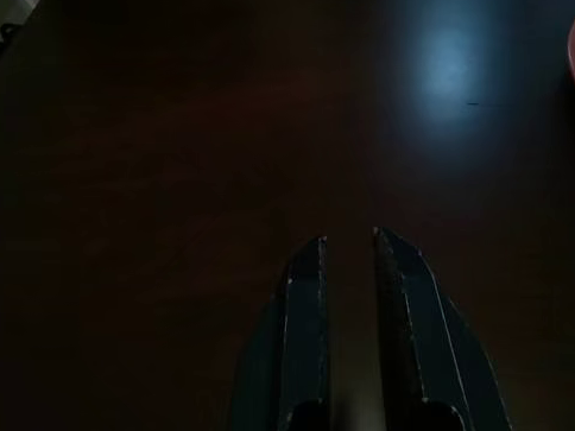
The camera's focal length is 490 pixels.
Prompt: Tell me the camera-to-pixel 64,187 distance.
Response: around 26 cm

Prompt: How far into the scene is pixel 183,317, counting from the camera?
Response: around 19 cm

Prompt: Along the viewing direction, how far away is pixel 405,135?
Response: around 23 cm

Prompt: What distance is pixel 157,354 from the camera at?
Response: around 18 cm

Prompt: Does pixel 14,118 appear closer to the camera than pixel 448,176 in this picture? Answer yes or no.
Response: no

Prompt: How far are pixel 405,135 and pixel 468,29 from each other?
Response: around 10 cm

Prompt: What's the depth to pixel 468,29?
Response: around 28 cm

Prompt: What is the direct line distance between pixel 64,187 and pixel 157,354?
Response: around 12 cm

